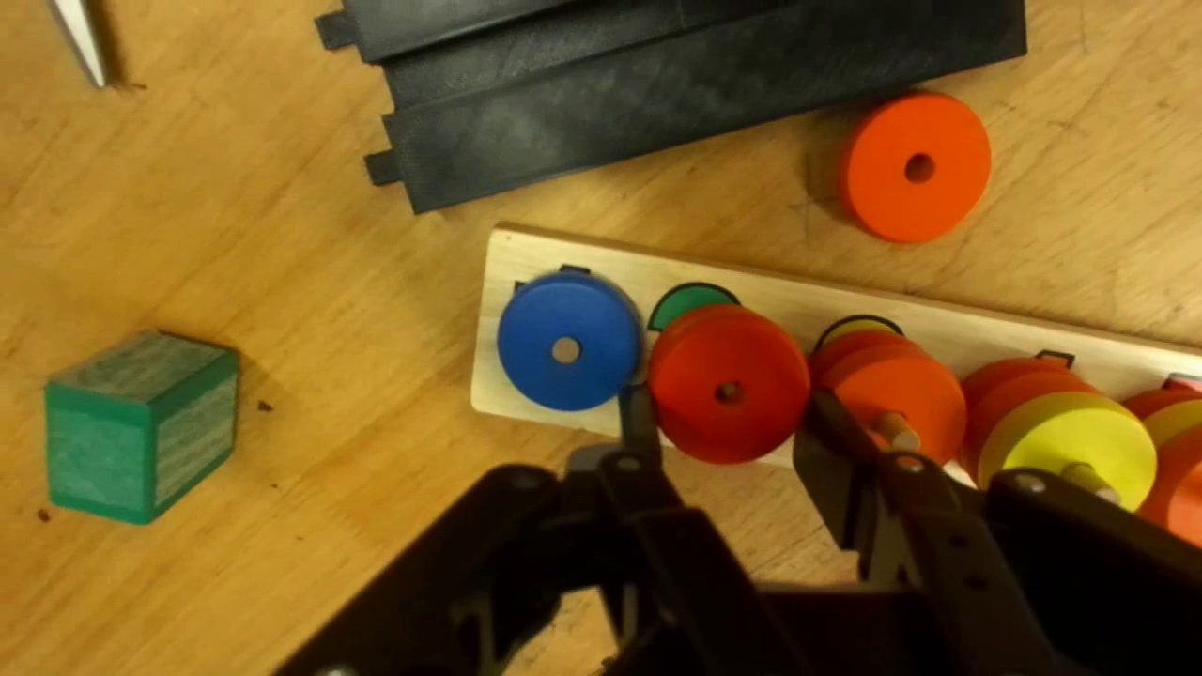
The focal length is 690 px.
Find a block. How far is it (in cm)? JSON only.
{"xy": [140, 428], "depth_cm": 17.1}
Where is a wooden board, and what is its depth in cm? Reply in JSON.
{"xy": [513, 247], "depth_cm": 18.6}
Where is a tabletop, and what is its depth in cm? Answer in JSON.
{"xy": [329, 253], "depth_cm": 19.6}
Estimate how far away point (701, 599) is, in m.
0.08
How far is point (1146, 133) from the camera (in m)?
0.18
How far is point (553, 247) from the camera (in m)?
0.18
